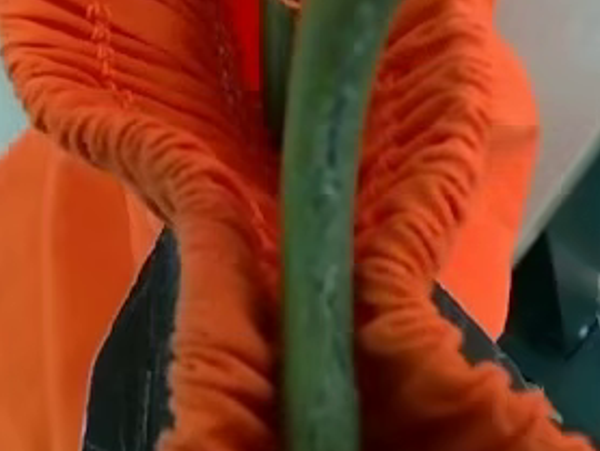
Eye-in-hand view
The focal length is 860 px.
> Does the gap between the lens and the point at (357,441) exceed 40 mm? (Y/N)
Y.
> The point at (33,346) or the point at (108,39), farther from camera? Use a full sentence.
Seen from the camera, of the point at (33,346) and the point at (108,39) the further one is the point at (33,346).
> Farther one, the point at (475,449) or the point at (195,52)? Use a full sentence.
Looking at the point at (475,449) and the point at (195,52), the one further back is the point at (195,52).
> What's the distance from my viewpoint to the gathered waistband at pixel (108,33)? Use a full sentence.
The distance from the camera to the gathered waistband at pixel (108,33) comes out to 109 mm.
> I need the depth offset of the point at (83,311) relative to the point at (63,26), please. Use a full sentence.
The point at (83,311) sits deeper in the scene than the point at (63,26), by 147 mm.
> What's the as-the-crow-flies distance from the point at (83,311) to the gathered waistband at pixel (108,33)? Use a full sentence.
In the real scene, the point at (83,311) and the gathered waistband at pixel (108,33) are separated by 158 mm, point to point.
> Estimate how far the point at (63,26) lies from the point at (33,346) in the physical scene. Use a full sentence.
Measured in 3D, the distance from the point at (33,346) to the point at (63,26) is 176 mm.
